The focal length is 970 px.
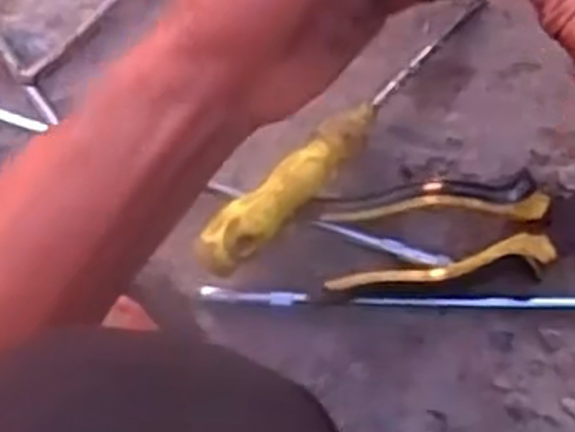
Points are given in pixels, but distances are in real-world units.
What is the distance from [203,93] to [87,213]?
0.063 meters

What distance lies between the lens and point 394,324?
21.78 inches

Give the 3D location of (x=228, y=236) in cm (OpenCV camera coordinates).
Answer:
(-3.0, 1.0, 51.1)

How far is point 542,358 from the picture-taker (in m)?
0.560

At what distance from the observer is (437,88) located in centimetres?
53.5

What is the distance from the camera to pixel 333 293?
1.703 feet

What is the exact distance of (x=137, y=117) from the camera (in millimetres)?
371

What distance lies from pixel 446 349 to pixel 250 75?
0.788 feet

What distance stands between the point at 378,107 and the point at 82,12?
0.174 m

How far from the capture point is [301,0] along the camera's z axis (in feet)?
1.211

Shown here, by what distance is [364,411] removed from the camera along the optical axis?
1.895 ft

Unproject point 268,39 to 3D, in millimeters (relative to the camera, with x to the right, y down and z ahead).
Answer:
(-7, -69, 374)

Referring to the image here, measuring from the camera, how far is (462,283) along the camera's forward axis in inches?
20.41

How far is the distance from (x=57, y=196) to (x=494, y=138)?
0.859 ft

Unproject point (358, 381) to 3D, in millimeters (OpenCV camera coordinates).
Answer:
(41, 95, 572)

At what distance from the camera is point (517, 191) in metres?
0.516
